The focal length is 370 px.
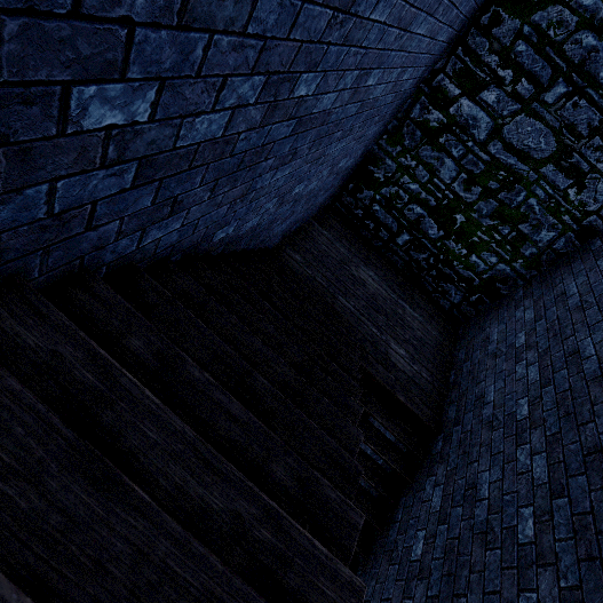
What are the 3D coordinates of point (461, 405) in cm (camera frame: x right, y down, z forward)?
(259, 164, 584)

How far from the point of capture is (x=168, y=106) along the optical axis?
1.47 m

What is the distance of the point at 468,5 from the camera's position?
4349mm

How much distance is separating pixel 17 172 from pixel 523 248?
746 cm

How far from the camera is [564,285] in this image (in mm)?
5720

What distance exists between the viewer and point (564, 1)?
463 cm

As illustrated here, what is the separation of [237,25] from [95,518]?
5.81 ft

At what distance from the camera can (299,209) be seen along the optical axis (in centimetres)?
562

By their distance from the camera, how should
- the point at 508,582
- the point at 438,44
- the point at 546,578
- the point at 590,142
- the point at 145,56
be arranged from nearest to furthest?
the point at 145,56, the point at 546,578, the point at 508,582, the point at 438,44, the point at 590,142

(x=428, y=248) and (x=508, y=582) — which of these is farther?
(x=428, y=248)

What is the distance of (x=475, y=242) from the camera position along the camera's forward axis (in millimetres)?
6940

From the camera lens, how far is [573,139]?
5387 mm

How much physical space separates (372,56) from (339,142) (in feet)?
4.65

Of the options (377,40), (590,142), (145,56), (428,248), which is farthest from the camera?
(428,248)

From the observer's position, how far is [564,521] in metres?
3.26

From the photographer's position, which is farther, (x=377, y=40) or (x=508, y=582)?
(x=508, y=582)

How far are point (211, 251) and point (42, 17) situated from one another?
2.64 meters

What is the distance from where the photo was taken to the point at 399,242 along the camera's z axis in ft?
25.2

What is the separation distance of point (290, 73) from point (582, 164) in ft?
19.2

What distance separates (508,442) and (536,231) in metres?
3.94

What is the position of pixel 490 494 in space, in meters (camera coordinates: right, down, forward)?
(2.15, 2.16, 4.16)

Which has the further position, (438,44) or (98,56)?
(438,44)

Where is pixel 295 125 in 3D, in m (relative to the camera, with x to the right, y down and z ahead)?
(-0.03, -1.37, 2.75)
